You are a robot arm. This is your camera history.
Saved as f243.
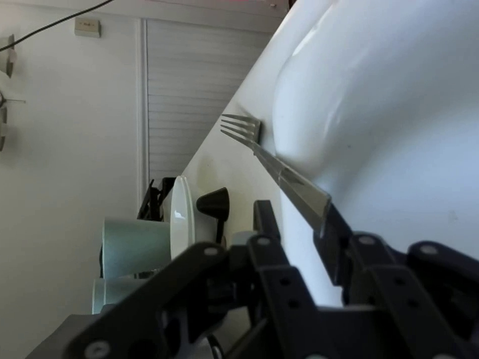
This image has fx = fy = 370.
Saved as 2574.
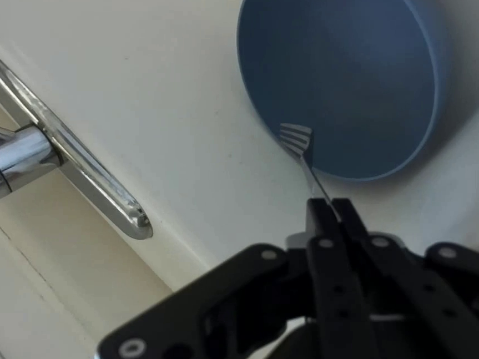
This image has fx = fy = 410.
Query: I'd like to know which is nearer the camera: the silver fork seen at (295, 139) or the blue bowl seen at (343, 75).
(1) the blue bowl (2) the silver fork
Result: 2
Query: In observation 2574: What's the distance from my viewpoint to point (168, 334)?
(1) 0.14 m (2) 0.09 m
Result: 2
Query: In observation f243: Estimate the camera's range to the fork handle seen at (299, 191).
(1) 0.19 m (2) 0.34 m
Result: 1
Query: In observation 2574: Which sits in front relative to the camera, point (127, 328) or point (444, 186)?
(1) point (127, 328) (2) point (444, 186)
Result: 1
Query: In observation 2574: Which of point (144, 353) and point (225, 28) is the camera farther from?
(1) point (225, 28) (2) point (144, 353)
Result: 1
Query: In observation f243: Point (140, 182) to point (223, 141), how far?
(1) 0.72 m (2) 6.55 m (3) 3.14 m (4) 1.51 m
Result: 4
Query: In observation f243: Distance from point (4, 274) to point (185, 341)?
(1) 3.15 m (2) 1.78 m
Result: 2
